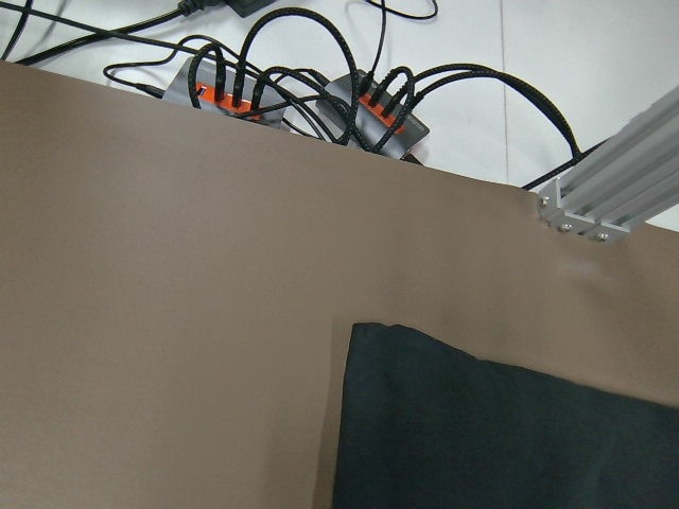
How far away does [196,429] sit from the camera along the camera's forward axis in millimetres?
278

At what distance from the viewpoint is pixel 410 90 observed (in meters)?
0.41

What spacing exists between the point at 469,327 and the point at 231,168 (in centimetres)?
20.2

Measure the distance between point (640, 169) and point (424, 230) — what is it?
0.483 ft

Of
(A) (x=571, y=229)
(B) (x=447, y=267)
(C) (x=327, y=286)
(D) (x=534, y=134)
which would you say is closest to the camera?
(C) (x=327, y=286)

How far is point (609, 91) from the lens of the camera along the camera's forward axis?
0.62 meters

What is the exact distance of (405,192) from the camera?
0.38 m

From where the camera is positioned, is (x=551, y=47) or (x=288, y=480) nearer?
(x=288, y=480)

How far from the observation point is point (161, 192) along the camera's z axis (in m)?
0.33

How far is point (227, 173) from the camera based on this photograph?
34.7 centimetres

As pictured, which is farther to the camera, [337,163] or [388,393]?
[337,163]

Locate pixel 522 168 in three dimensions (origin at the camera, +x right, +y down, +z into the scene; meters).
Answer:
(0.197, -0.096, 0.532)

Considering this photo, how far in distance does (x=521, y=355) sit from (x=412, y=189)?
0.15 meters

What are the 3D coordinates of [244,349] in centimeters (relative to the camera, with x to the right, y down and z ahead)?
(-5.8, 5.6, 30.2)

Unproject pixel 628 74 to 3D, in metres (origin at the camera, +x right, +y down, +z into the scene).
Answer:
(0.377, -0.239, 0.643)

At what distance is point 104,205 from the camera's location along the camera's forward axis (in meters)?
0.32

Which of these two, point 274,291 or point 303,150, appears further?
point 303,150

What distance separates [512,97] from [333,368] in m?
0.42

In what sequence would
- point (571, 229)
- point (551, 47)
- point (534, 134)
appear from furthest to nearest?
point (551, 47) → point (534, 134) → point (571, 229)

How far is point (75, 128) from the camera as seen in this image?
13.00 inches

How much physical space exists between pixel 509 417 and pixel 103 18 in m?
0.48

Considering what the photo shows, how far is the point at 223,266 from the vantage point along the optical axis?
1.047 feet

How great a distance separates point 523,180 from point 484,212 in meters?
0.17
